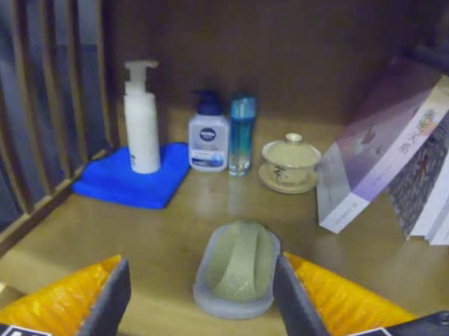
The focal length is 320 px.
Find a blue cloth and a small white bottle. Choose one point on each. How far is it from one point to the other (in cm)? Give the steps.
Blue cloth: at (109, 183), depth ≈ 41.8 cm
Small white bottle: at (207, 127), depth ≈ 45.5 cm
Gap across the image ≈ 16.0 cm
Depth gap = 45.5 − 41.8 = 3.7 cm
Total distance = √(gap across the image² + depth gap²) = √(16.0² + 3.7²) = 16.4 cm
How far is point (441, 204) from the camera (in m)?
0.285
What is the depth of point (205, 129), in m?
0.458
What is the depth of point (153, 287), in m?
0.273
